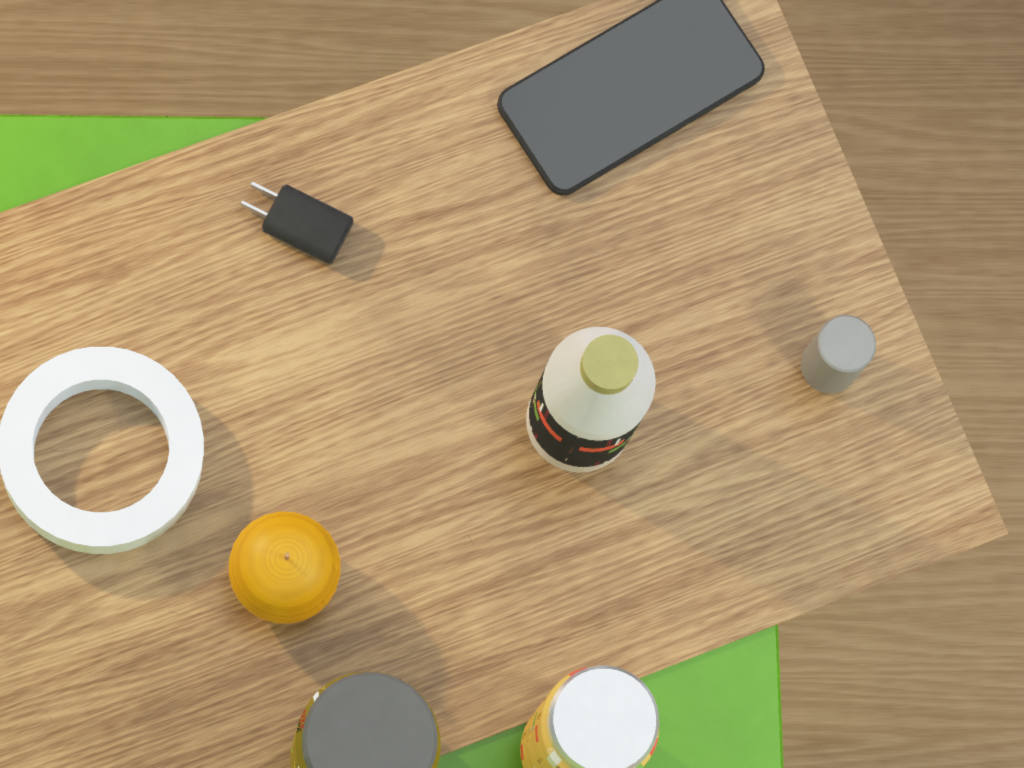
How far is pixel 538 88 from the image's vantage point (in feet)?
6.626

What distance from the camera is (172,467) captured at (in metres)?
1.930

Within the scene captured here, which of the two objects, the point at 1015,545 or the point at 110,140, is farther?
the point at 1015,545

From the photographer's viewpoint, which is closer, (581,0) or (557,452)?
(557,452)

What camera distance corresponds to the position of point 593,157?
2013 mm

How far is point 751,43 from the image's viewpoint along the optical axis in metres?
2.041

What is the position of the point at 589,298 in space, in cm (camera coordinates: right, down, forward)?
(4.5, -4.9, 200.2)

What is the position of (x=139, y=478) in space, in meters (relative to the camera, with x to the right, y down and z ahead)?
(-0.209, 0.053, 1.951)

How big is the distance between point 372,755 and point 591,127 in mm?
410

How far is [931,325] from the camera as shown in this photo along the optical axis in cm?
271.4

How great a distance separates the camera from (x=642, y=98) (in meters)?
2.025

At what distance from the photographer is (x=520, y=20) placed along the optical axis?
2739 millimetres

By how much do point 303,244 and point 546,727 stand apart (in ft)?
1.083

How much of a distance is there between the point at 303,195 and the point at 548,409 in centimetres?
20.4

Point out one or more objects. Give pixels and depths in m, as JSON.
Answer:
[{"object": "cylinder", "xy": [838, 354], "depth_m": 1.952}, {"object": "charger", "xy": [304, 222], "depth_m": 1.978}]

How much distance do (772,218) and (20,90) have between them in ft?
2.814

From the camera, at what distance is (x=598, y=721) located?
5.949ft
